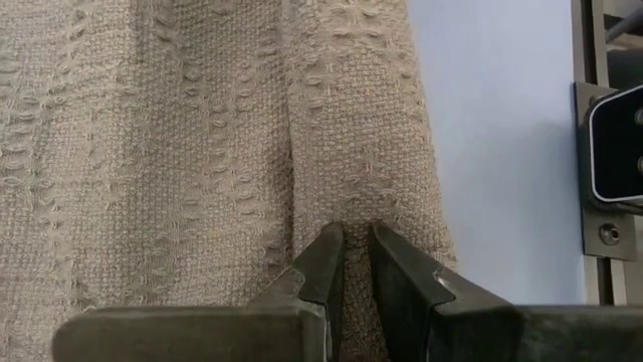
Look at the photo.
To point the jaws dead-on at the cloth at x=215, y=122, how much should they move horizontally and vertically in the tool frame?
You'd move 52 millimeters to the left and 35 millimeters up.

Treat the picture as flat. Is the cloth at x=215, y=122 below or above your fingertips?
The cloth at x=215, y=122 appears above the fingertips in the picture.

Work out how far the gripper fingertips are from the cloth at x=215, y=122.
My estimate: 70 millimeters.

